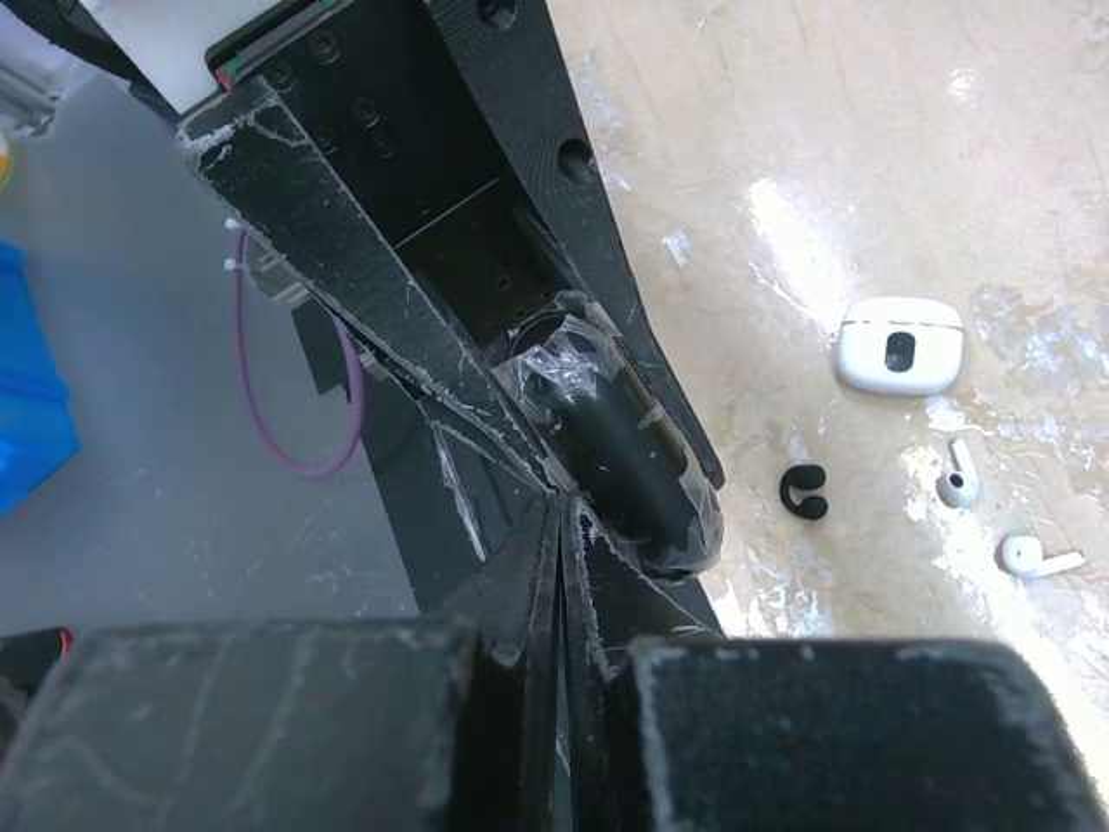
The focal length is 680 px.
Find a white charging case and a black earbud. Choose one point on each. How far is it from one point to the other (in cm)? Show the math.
White charging case: at (898, 345), depth ~ 30.8 cm
Black earbud: at (806, 477), depth ~ 32.7 cm
Gap in the image plane ~ 7.1 cm
Depth gap = 32.7 - 30.8 = 1.9 cm
Total distance = sqrt(gap in the image plane**2 + depth gap**2) = sqrt(7.1**2 + 1.9**2) = 7.3 cm
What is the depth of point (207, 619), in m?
0.434
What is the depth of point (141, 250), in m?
0.512
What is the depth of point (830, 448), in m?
0.333
